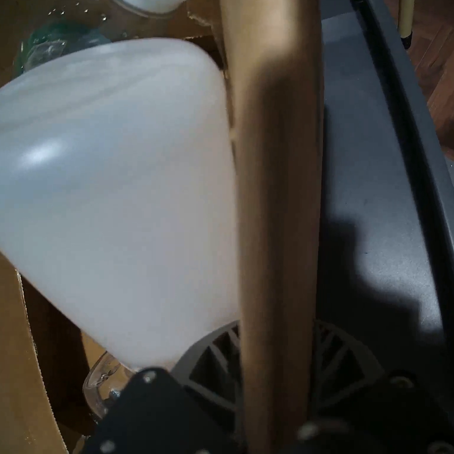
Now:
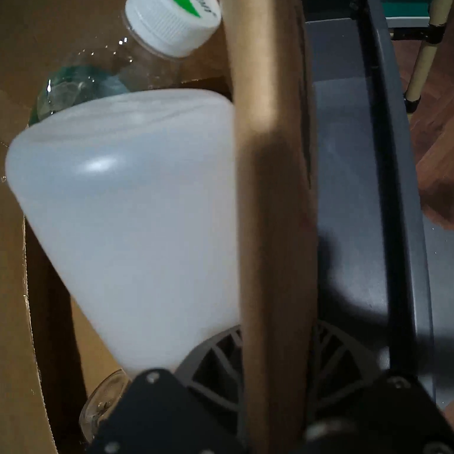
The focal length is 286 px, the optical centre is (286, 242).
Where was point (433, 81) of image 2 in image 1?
[423, 23]
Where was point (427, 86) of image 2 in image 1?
[417, 27]
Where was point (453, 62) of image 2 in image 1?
[440, 3]
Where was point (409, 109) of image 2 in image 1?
[406, 46]
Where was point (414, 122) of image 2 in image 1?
[414, 65]
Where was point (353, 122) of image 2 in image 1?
[352, 49]
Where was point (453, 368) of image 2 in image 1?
out of view
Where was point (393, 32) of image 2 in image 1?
out of view
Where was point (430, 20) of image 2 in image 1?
out of view
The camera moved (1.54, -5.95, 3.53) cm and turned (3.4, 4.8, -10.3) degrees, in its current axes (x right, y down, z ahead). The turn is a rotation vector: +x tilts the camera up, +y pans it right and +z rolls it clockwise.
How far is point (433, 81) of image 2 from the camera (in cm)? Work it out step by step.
In image 1: (423, 23)
Lens distortion: too large to triangulate
Depth by eye ≈ 113.0 cm
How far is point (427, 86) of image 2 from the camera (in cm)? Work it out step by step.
In image 1: (417, 27)
Lens distortion: too large to triangulate
Depth by eye ≈ 113.0 cm
